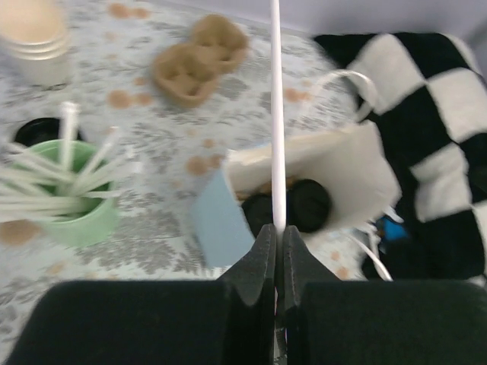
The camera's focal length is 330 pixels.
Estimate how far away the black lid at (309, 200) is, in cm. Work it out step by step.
Physical size ~ 8.4 cm
Endpoints: (309, 179), (309, 232)
Size in the image = 232 - 179 = 53 px
Depth = focal length * physical size / size in the image = 330 * 8.4 / 53 = 52.3 cm
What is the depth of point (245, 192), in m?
0.56
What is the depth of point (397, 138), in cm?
73.6
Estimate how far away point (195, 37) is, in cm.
61.8
